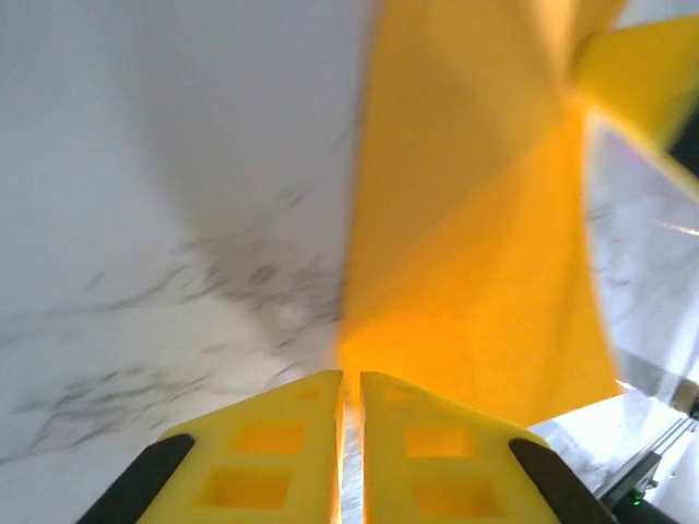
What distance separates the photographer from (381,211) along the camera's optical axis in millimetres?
103

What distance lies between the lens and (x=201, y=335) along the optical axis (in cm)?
8.6

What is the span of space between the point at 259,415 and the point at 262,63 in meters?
0.060

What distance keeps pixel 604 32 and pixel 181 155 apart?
0.131m

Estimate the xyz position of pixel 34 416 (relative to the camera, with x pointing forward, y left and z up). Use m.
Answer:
(0.072, 0.053, -0.027)

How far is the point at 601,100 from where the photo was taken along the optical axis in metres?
0.124

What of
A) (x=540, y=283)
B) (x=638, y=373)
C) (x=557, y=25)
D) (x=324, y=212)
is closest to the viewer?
(x=324, y=212)

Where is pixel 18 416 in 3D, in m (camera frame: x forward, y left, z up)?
(0.071, 0.055, -0.026)

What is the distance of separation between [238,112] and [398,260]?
0.183 ft

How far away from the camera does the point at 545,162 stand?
5.43 inches

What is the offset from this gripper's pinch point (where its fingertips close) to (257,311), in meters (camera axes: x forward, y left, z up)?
(-0.003, 0.020, 0.019)

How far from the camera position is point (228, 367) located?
0.304 ft

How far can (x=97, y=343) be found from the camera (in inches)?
2.92

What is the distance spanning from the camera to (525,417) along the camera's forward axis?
175 mm

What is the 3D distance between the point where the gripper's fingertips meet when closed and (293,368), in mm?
17

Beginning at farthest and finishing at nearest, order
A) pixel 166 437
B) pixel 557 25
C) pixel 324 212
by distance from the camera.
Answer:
pixel 557 25, pixel 324 212, pixel 166 437

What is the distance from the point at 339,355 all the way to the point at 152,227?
0.192 ft

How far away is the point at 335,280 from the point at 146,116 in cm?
5.3

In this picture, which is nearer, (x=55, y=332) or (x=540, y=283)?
(x=55, y=332)

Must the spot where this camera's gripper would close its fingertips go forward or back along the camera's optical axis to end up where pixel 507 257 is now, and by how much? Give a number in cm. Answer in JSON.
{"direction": "forward", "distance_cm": 4.7}

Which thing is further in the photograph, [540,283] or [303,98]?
[540,283]

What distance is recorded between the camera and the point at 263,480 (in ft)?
0.191

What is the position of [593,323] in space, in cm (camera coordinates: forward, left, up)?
(18.8, -10.9, -2.8)

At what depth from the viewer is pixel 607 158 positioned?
0.165m

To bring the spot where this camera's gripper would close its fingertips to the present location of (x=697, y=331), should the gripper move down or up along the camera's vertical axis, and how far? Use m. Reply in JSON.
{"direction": "down", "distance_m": 0.036}

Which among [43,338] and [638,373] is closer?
[43,338]

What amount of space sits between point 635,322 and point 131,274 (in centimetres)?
28.8
